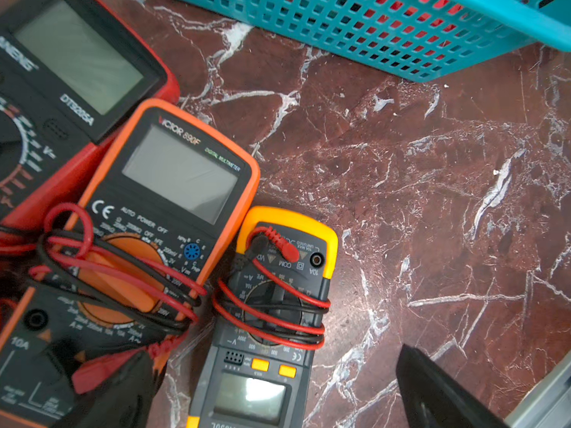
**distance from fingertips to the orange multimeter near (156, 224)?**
9.3 cm.

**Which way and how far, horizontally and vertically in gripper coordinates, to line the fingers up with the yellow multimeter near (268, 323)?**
Left by 0.5 cm, down by 3.3 cm.

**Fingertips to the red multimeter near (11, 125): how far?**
17.5 cm.

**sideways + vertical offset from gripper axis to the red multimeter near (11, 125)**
Left by 14.1 cm, up by 6.6 cm.

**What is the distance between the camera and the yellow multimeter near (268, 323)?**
15.0 cm.

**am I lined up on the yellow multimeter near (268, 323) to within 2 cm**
No.

